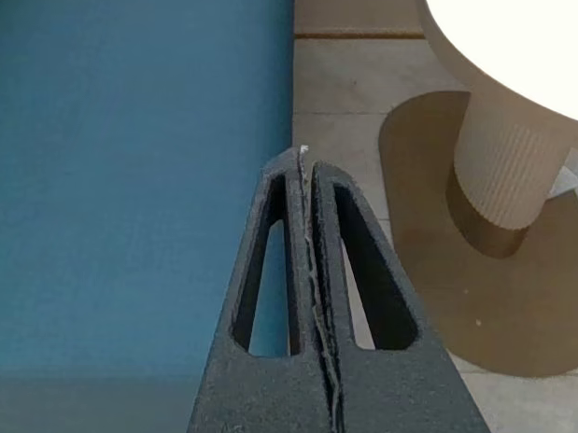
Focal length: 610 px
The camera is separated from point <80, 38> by 846 millimeters.
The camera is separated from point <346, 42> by 1656 millimeters.
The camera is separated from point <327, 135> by 1416 millimeters.
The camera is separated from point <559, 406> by 1044 millimeters.
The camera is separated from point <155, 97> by 761 millimeters.
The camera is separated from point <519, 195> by 1049 millimeters.
